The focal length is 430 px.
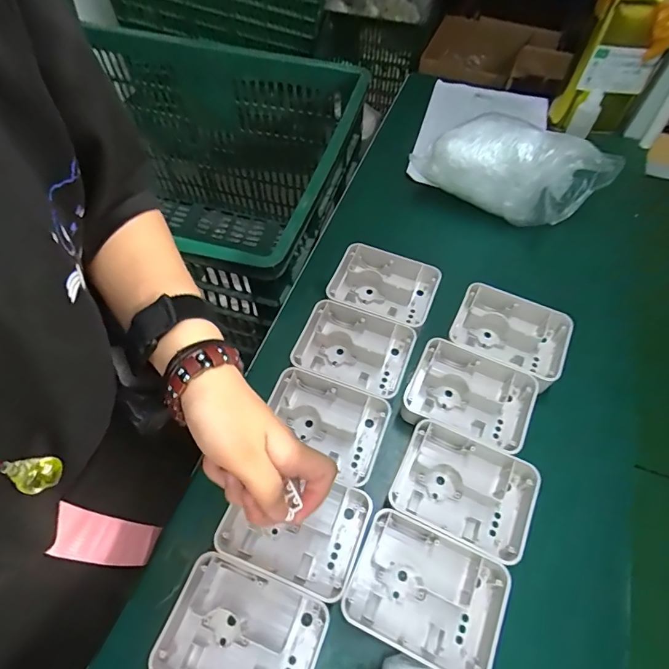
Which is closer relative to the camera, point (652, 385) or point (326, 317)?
point (326, 317)

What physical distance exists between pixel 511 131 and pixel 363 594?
21.71 inches

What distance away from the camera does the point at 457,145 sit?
1.865 feet

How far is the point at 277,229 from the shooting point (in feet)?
3.52

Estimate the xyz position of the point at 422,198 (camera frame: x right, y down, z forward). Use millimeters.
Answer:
(151, -235, 745)

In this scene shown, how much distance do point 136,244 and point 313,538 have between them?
0.32 metres

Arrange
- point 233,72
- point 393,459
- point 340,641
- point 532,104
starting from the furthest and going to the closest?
point 233,72, point 532,104, point 393,459, point 340,641

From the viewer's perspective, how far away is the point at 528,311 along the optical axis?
0.52m

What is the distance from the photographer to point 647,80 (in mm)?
598

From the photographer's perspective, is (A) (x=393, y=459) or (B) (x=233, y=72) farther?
(B) (x=233, y=72)

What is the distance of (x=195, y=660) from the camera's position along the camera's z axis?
1.232ft

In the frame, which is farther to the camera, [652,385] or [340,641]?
[652,385]

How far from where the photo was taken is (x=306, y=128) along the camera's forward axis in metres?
0.85

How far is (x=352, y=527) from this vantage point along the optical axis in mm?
434

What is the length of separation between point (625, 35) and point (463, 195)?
27.5cm

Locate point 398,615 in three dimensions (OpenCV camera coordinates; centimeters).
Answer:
(5.7, 25.3, 38.9)

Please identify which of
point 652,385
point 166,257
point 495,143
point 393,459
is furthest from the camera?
point 652,385

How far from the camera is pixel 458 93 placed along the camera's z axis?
777 mm

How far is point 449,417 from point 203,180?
89.1 cm

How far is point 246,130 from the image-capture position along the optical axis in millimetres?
907

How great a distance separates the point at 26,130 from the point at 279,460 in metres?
0.20

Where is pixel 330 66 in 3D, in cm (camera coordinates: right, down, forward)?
(-0.7, -44.1, 70.9)
